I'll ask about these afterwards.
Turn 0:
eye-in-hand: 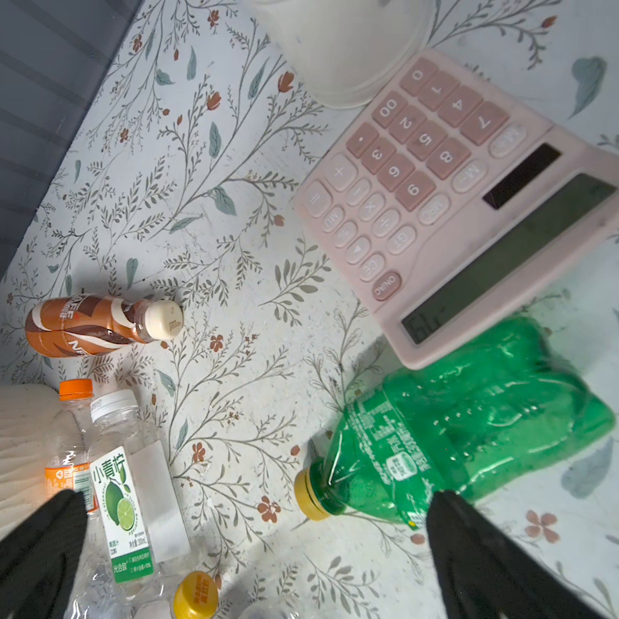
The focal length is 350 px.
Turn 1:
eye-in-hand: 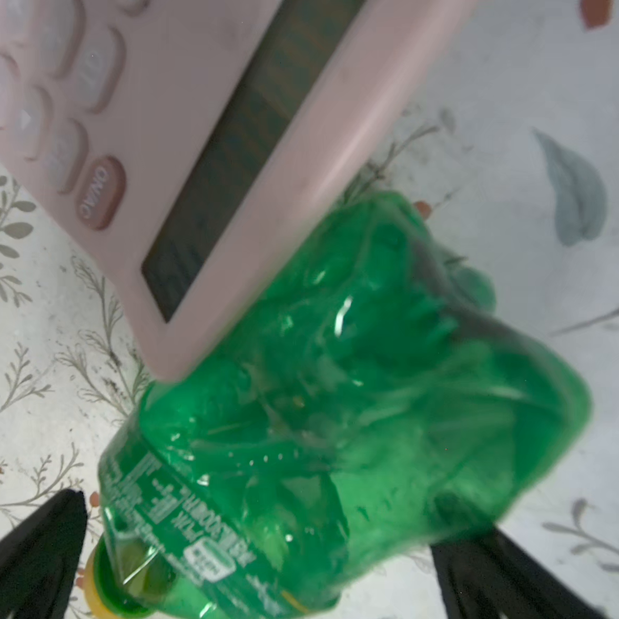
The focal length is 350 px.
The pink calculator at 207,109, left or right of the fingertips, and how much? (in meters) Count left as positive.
0.008
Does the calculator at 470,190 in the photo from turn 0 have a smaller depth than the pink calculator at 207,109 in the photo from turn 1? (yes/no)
no
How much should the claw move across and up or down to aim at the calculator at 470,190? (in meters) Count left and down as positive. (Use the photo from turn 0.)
-0.112, -0.056
